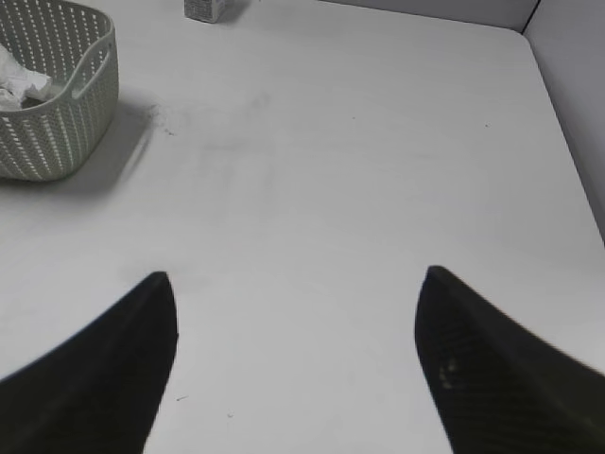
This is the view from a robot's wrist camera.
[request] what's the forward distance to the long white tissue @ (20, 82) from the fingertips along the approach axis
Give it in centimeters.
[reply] It's 36.4 centimeters.
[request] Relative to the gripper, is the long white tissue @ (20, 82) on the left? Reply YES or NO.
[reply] YES
